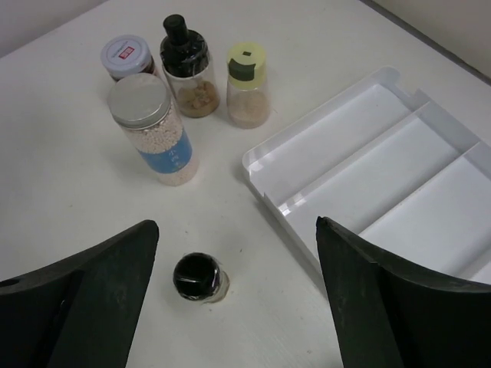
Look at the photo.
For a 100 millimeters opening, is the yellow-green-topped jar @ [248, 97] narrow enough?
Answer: Yes
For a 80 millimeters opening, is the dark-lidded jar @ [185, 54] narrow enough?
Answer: Yes
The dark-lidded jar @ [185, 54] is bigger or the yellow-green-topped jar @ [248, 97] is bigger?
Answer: dark-lidded jar
